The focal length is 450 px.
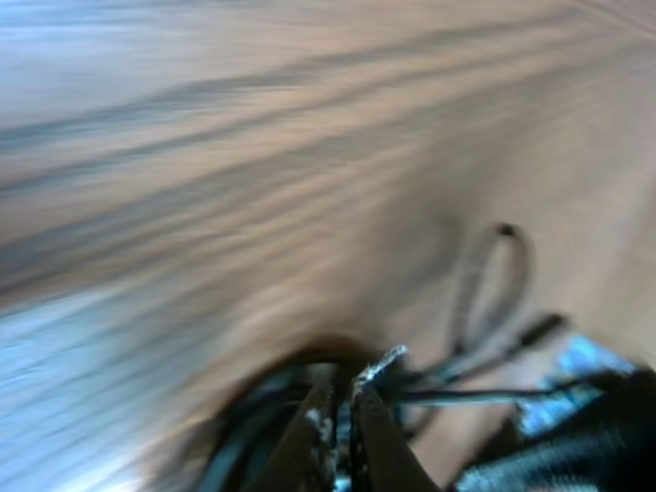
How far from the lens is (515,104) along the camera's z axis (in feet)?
0.601

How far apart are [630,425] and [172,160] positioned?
16.8 cm

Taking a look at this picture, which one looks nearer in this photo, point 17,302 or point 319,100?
point 17,302

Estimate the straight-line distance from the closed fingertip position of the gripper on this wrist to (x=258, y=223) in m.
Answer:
0.046

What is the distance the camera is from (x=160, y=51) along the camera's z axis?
2.92 inches

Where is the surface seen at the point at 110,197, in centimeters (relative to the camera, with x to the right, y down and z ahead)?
(-3.8, -0.9, 7.9)

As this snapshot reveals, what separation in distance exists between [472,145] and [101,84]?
0.136 meters

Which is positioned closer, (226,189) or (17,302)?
(17,302)

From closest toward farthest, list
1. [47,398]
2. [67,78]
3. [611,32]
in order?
[67,78], [47,398], [611,32]

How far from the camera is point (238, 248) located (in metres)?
0.106

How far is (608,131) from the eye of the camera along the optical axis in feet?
1.047

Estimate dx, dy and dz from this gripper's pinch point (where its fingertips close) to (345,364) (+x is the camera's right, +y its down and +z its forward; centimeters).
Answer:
(0.3, 1.0, 7.0)

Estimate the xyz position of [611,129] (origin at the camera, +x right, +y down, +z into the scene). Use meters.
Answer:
(0.213, -0.088, 0.322)

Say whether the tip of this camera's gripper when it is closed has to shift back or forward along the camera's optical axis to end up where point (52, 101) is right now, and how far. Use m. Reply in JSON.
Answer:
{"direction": "back", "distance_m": 0.028}

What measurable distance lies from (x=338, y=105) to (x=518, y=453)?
0.132 m

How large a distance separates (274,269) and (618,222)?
60.5cm

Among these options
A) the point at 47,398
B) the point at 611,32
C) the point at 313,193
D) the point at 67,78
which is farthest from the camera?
the point at 611,32

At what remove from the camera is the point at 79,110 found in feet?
0.229

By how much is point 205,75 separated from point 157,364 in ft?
0.213

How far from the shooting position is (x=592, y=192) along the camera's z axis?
37.0 cm

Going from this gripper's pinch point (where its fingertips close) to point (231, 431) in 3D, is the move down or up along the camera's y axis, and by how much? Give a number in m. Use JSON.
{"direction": "down", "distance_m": 0.021}

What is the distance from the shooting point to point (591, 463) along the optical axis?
158 millimetres

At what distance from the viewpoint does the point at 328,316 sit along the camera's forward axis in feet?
0.489

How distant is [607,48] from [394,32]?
196 mm

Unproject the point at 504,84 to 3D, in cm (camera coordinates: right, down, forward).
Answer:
(6.9, -6.3, 16.8)

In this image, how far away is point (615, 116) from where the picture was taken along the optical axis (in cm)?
31.7

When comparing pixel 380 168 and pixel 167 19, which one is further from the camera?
pixel 380 168
